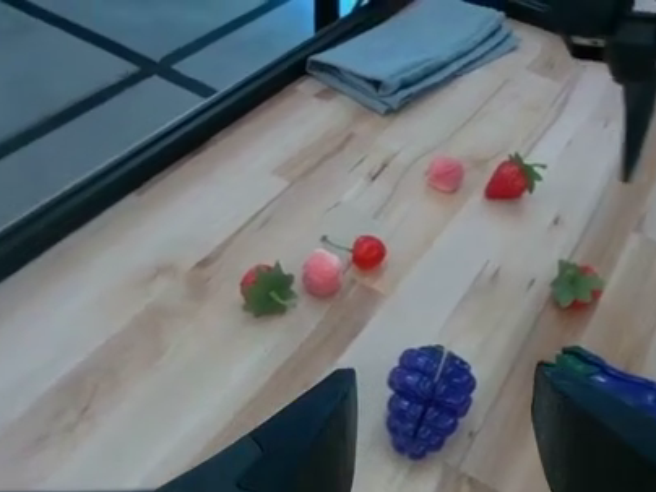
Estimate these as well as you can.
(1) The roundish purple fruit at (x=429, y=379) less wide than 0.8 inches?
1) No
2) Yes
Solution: 1) No
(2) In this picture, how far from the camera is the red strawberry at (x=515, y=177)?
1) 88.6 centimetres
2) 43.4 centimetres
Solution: 2) 43.4 centimetres
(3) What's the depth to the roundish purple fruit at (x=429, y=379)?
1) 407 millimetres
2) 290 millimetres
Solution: 2) 290 millimetres
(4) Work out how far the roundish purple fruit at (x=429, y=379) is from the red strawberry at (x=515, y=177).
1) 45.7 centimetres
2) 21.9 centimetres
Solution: 2) 21.9 centimetres
